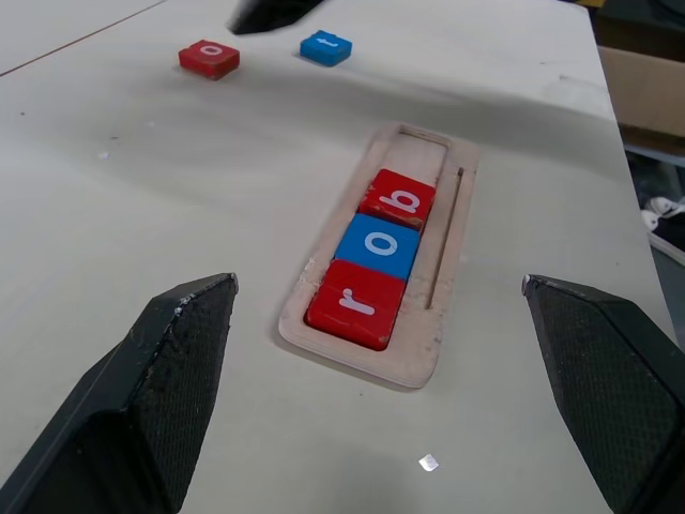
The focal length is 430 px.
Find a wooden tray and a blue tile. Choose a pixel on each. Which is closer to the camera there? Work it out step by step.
Wooden tray: pixel (441, 161), depth ≈ 24.7 cm
Blue tile: pixel (379, 245), depth ≈ 18.4 cm
Depths: 18.4 < 24.7
Closer to the camera: blue tile
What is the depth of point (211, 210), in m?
0.20
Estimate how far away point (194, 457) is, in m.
0.08
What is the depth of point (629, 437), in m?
0.07
